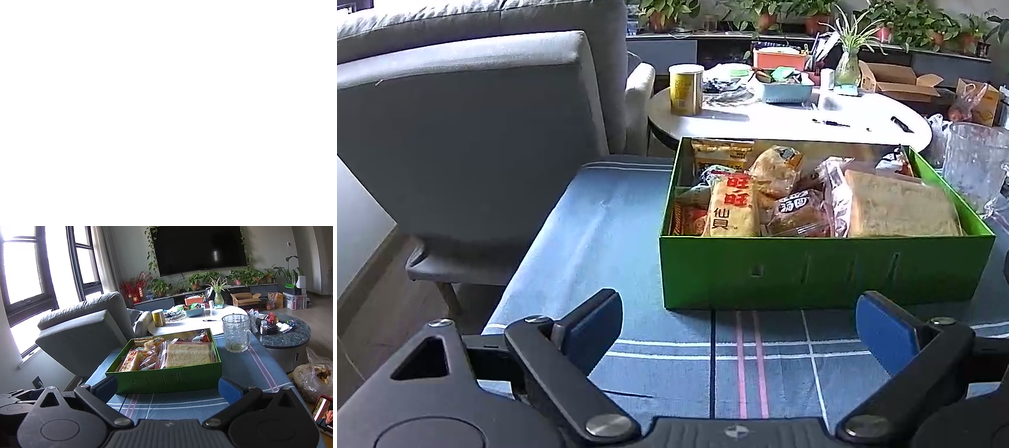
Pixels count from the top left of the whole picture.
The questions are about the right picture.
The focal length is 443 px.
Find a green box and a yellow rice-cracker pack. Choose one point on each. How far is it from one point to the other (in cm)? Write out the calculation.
Green box: at (825, 271), depth ≈ 32.6 cm
Yellow rice-cracker pack: at (733, 210), depth ≈ 34.8 cm
Difference across the image ≈ 8.4 cm
Depth difference = 34.8 − 32.6 = 2.2 cm
Distance = √(difference across the image² + depth difference²) = √(8.4² + 2.2²) = 8.7 cm
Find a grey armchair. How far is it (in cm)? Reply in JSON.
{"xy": [460, 95], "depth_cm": 52.5}
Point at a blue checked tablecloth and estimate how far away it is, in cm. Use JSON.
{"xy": [596, 224], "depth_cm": 43.9}
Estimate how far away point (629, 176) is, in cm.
54.4
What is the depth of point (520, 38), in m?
0.533
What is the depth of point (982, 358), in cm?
8.5
